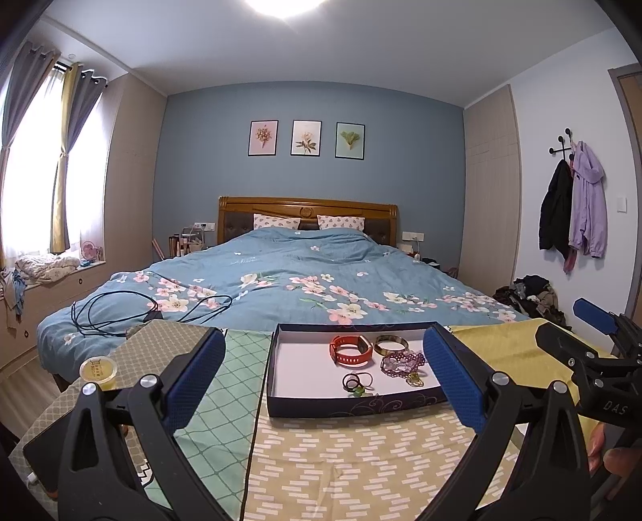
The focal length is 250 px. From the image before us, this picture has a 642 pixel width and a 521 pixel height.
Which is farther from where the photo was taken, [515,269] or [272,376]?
[515,269]

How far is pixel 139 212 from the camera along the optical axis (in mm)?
2128

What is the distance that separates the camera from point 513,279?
1676mm

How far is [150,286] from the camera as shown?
810 millimetres

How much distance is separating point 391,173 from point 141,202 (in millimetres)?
2761

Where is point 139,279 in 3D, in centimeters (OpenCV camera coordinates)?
(-78.8, 9.2, 83.5)

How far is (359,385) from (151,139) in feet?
10.309

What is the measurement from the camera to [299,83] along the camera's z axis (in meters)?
2.215

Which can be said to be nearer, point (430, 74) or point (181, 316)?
point (181, 316)

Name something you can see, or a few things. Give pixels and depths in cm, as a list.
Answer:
- tray [353,405]: 23.1 cm

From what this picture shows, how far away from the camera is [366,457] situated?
174 mm

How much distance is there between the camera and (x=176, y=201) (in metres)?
2.388

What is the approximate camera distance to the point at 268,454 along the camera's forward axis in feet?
0.562

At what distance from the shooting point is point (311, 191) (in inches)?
95.43

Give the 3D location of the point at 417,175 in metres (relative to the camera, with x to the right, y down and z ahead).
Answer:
(1.006, -0.890, 2.422)

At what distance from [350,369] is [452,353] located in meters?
0.275

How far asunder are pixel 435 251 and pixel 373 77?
6.636 ft

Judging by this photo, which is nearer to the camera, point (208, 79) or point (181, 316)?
point (181, 316)
